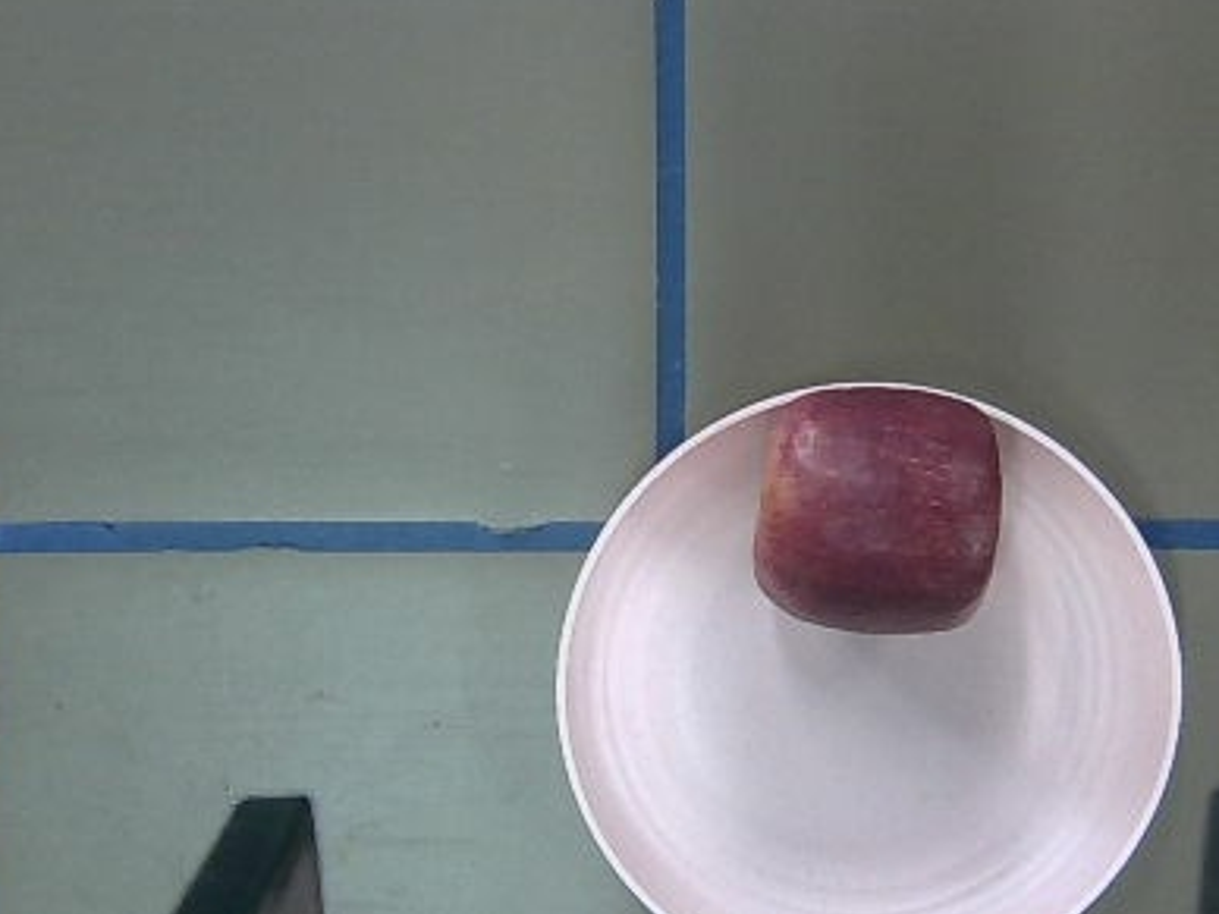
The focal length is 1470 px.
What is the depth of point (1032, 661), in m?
0.481
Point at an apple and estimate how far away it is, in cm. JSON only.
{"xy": [881, 507], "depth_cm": 40.2}
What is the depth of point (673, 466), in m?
0.455
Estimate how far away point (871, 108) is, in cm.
47.1
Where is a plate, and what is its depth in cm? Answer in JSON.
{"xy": [859, 815], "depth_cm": 48.5}
